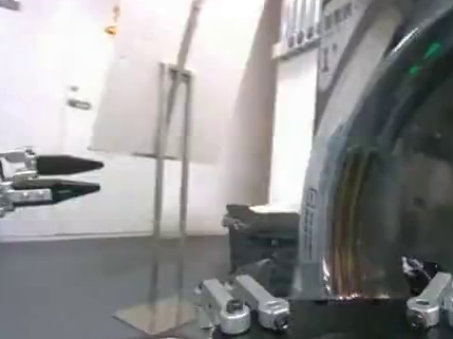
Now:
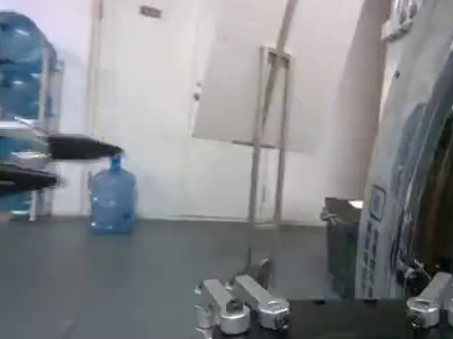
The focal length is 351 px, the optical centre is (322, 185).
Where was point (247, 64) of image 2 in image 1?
[147, 79]
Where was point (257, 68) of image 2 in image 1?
[157, 82]
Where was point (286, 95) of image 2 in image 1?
[187, 109]
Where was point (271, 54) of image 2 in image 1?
[172, 70]
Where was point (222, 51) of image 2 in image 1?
[121, 65]
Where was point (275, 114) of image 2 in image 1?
[176, 127]
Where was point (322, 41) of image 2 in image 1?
[221, 60]
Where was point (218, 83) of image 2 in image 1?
[116, 97]
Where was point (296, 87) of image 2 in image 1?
[197, 101]
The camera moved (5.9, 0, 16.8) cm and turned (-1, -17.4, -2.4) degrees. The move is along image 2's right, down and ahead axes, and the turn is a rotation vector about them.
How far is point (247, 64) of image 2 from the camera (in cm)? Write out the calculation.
In image 1: (147, 79)
Lens distortion: small
Without the rotation = (147, 79) rotated by (1, 17.4, 2.4) degrees = (269, 78)
Shift in x = 269 - 247 = 22 px
Pixels from centre = 269 - 322 = -53 px
Depth = (focal length · move right - pixels from centre · move ahead) / shift = (351 · 5.9 - (-53) · 16.8) / 22 = (2070.9 - (-890.4)) / 22 = 2961.3 / 22 = 134.6 cm
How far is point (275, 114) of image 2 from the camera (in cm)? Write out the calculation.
In image 1: (176, 127)
Lens distortion: small
Without the rotation = (176, 127) rotated by (1, 17.4, 2.4) degrees = (292, 122)
Shift in x = 292 - 275 = 17 px
Pixels from centre = 292 - 322 = -30 px
Depth = (focal length · move right - pixels from centre · move ahead) / shift = (351 · 5.9 - (-30) · 16.8) / 17 = (2070.9 - (-504)) / 17 = 2574.9 / 17 = 151.5 cm
